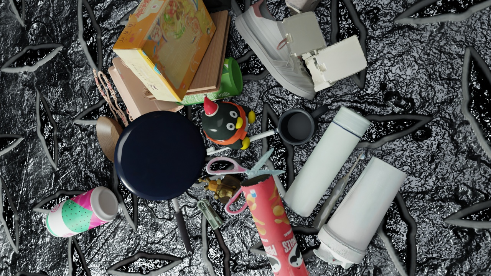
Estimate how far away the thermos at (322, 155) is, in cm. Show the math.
Opposite edges: (357, 112), (292, 211)
Physical size parallel to the image plane ≈ 23.7 cm
Apparent size = √((357 - 292)² + (211 - 112)²) = 118 px
Focal length ≈ 350 px
Depth = focal length × physical size / apparent size = 350 × 23.7 / 118 = 70.3 cm
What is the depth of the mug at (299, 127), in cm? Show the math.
Opposite edges: (281, 137), (327, 105)
Physical size parallel to the image plane ≈ 11.3 cm
Apparent size = √((327 - 281)² + (137 - 105)²) = 56 px
Depth = focal length × physical size / apparent size = 350 × 11.3 / 56 = 70.6 cm
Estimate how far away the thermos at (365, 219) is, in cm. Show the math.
Opposite edges: (384, 161), (330, 263)
Physical size parallel to the image plane ≈ 22.3 cm
Apparent size = √((384 - 330)² + (263 - 161)²) = 115 px
Depth = focal length × physical size / apparent size = 350 × 22.3 / 115 = 67.9 cm
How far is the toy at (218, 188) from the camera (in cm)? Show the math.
Opposite edges: (200, 178), (227, 202)
Physical size parallel to the image plane ≈ 8.0 cm
Apparent size = √((227 - 200)² + (202 - 178)²) = 36 px
Depth = focal length × physical size / apparent size = 350 × 8.0 / 36 = 77.8 cm
